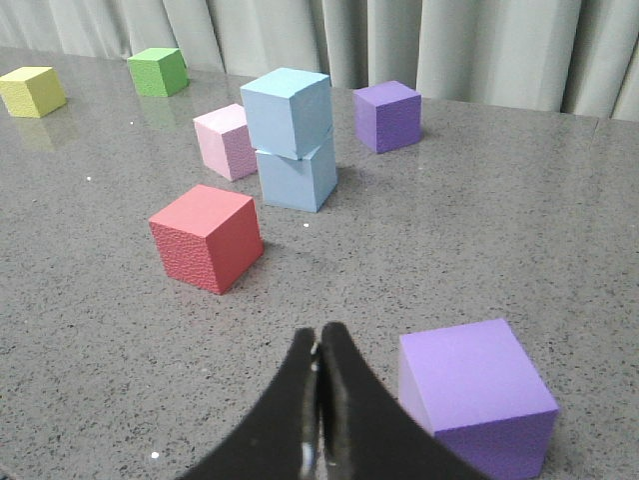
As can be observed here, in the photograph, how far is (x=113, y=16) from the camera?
0.965 meters

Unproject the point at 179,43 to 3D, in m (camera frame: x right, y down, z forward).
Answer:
(-0.246, -0.332, 0.889)

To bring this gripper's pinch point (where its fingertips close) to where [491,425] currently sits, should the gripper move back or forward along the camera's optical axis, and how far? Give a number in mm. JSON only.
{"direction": "forward", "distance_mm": 116}

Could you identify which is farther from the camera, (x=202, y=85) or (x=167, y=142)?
(x=202, y=85)

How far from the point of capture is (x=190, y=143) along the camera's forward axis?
0.655 metres

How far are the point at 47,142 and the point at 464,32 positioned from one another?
1.949 ft

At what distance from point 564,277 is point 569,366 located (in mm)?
89

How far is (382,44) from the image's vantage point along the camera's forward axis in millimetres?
722

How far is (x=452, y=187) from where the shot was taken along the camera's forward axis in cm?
50.9

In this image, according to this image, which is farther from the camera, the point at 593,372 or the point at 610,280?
the point at 610,280

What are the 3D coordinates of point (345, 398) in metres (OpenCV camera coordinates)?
(0.005, 0.028, 0.081)

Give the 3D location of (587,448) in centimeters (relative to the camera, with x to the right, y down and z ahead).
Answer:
(15.2, 12.3, 27.7)

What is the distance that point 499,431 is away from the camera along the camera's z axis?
23.6 centimetres

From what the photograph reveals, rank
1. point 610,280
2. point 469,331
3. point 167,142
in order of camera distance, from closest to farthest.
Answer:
1. point 469,331
2. point 610,280
3. point 167,142

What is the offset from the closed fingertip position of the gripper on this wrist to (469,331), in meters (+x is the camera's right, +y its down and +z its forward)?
(0.082, 0.025, 0.158)

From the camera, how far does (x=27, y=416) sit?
1.074 ft

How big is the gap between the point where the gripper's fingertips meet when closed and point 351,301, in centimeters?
27.4

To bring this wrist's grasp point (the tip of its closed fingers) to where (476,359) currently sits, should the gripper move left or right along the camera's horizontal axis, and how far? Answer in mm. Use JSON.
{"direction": "right", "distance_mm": 81}

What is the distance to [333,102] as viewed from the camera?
72.7 cm

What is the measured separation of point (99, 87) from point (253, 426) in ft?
3.035

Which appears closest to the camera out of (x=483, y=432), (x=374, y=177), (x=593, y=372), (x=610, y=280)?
(x=483, y=432)

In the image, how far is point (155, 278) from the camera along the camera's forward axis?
0.432 metres

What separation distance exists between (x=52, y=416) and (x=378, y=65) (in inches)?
24.19

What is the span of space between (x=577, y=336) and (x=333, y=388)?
0.313 meters

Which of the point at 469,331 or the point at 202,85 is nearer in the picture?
the point at 469,331

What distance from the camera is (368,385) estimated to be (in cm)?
8.5

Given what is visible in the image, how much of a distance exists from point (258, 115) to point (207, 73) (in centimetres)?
48.7
